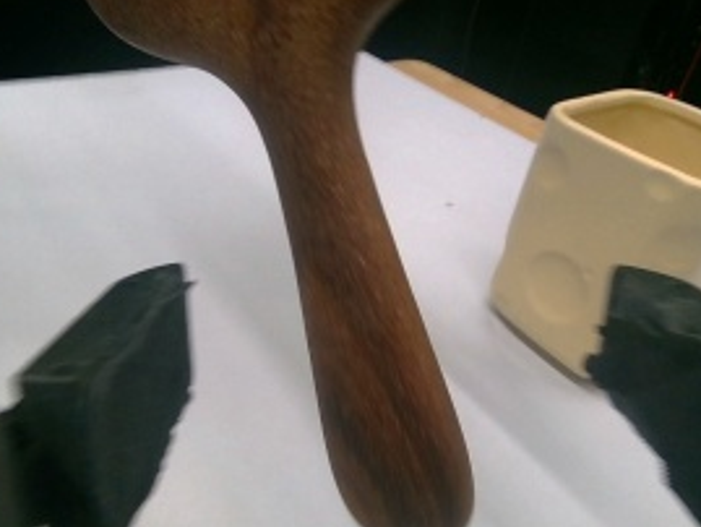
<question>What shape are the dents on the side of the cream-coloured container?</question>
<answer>Round</answer>
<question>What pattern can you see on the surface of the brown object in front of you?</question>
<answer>Dark streaky wood grain</answer>
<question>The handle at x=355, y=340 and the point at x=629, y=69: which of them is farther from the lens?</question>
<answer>That's the point at x=629, y=69.</answer>
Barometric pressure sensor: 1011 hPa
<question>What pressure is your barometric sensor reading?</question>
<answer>1011 hPa</answer>
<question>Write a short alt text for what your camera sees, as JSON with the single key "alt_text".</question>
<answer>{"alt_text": "A brown utensil handle between two dark gripper fingers, with a cream container on a white surface to the right"}</answer>
